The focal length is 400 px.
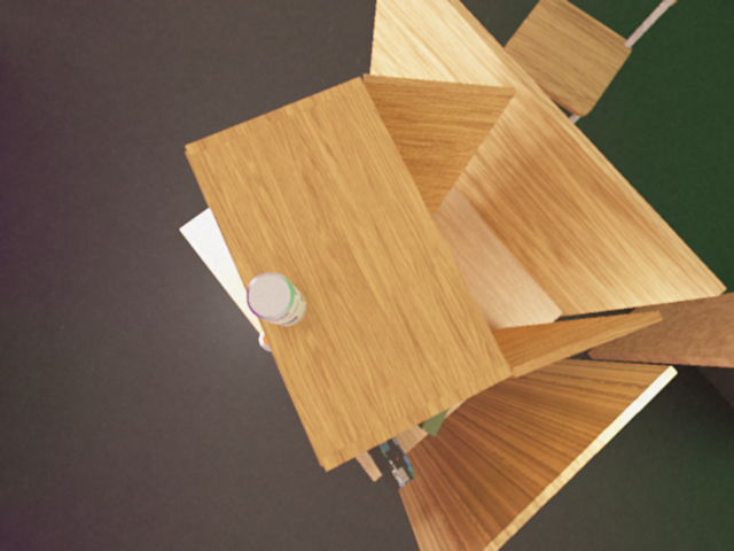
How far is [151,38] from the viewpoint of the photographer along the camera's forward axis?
2080mm

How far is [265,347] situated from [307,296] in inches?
19.44

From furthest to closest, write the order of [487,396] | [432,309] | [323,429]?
[487,396]
[432,309]
[323,429]

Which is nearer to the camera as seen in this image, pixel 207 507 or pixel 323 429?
pixel 323 429

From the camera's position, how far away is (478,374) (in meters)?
0.56

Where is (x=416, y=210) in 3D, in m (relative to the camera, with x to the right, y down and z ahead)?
(0.075, -0.097, 0.599)

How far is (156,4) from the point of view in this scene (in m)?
2.12

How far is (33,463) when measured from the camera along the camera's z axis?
1.71 m

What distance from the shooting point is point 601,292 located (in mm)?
964

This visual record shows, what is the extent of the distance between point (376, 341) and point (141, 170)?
6.191 ft

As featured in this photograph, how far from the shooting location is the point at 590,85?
1642 millimetres

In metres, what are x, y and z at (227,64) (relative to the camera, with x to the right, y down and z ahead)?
(-0.725, -1.094, 2.077)

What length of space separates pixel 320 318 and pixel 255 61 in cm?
199.6

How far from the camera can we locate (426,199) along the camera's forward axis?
43.63 inches

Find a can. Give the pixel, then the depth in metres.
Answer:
[275, 300], 0.433 metres

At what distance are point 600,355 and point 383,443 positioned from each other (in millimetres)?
1382

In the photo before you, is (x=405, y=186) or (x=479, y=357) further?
(x=405, y=186)

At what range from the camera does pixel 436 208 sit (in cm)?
117.5
